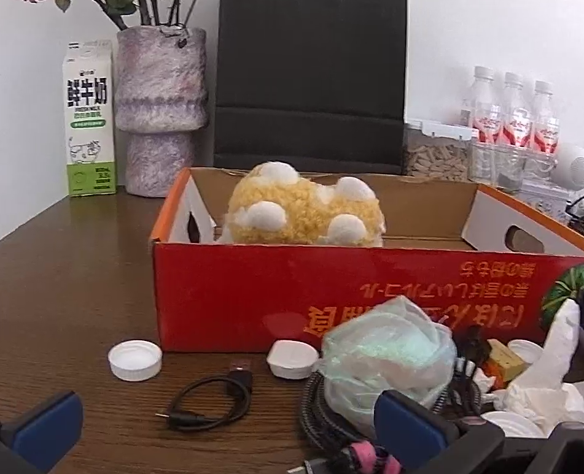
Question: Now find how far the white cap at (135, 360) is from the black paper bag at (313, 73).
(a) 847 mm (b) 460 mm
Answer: b

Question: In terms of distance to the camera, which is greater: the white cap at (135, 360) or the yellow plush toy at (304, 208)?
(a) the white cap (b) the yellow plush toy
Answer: b

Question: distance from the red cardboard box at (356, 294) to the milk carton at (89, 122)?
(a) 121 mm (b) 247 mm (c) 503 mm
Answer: c

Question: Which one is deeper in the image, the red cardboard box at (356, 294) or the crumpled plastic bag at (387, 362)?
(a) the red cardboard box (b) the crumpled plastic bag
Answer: a

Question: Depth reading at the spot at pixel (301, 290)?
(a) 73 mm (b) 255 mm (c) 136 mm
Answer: b

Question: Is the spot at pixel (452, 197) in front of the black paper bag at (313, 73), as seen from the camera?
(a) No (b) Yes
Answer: b

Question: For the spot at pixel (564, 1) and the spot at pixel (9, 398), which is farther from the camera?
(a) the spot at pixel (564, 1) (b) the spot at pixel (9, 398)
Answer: a

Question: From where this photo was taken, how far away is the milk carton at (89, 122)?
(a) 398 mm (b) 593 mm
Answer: b

